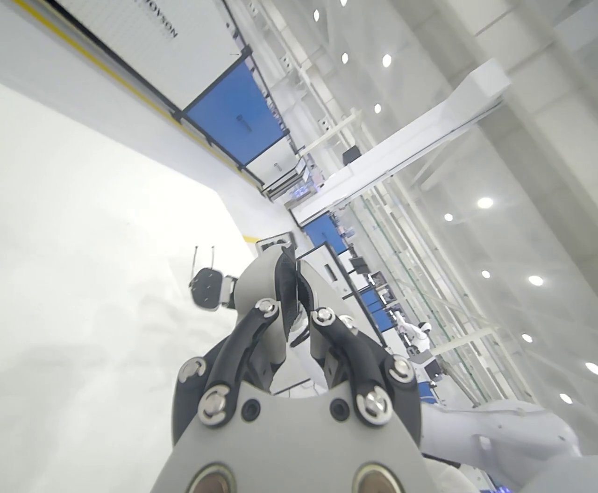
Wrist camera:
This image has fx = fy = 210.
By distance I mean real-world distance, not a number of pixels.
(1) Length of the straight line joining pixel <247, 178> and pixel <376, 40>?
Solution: 284 cm
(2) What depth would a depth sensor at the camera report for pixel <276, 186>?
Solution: 302 cm
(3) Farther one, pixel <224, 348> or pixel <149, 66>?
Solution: pixel <149, 66>
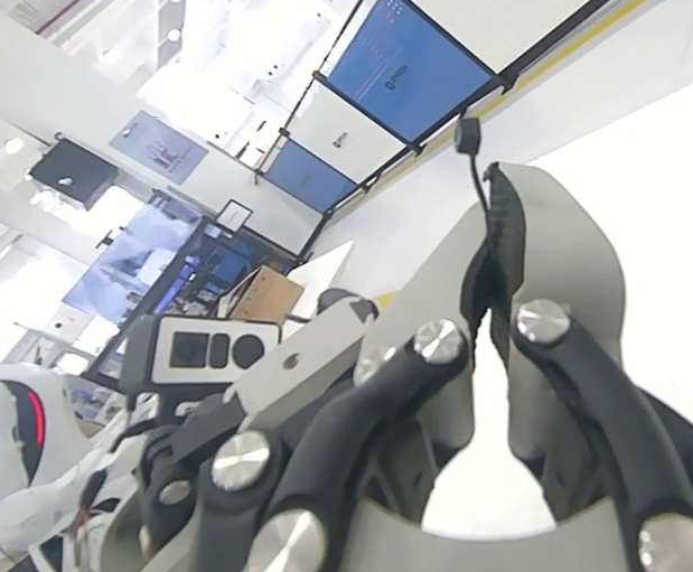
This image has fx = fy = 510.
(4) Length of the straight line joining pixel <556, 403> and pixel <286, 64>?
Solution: 614 cm
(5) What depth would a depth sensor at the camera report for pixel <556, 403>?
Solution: 8 cm
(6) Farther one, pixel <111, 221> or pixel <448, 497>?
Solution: pixel <111, 221>
